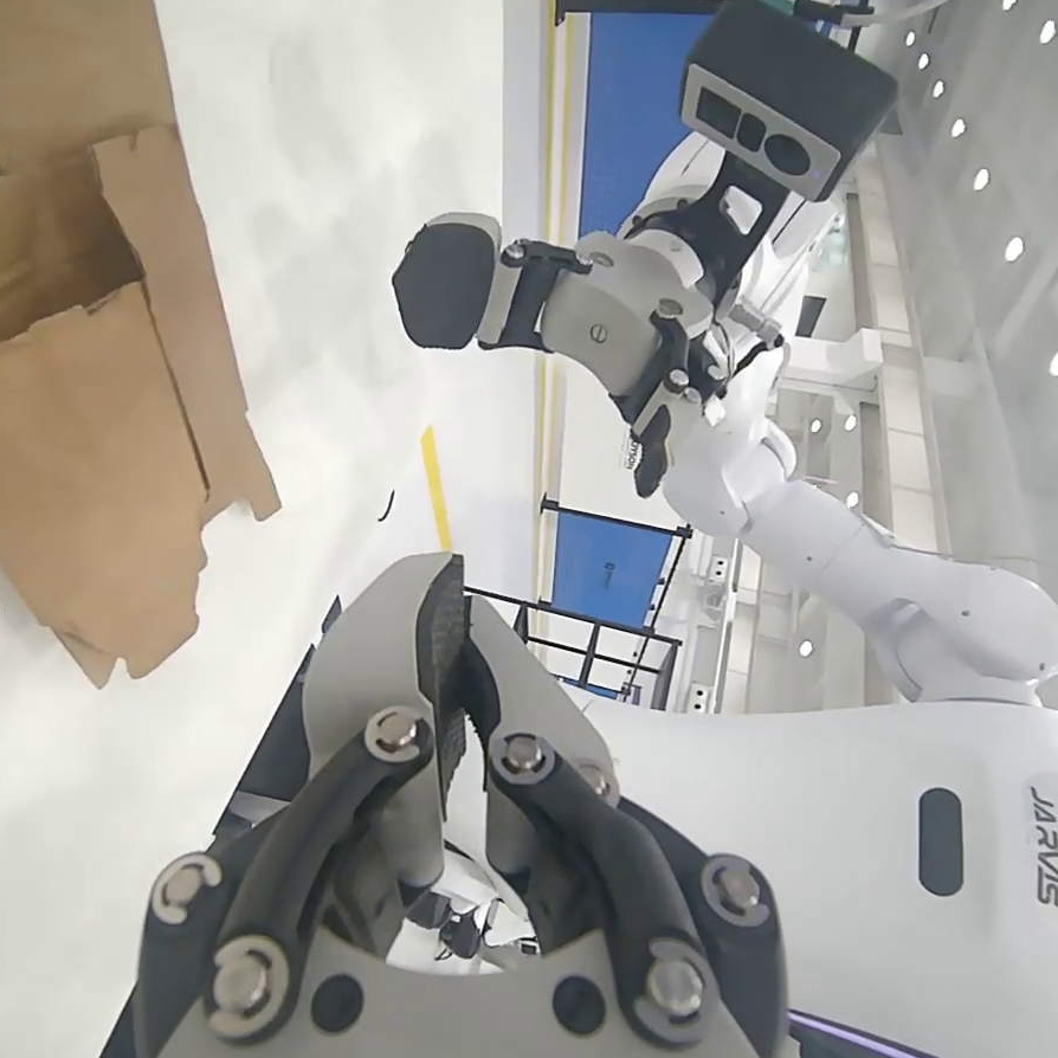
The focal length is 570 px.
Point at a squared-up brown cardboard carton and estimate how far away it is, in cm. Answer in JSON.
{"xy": [50, 336], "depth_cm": 14.5}
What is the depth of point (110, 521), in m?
0.184
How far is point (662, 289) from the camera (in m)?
0.249
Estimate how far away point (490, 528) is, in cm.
309.0
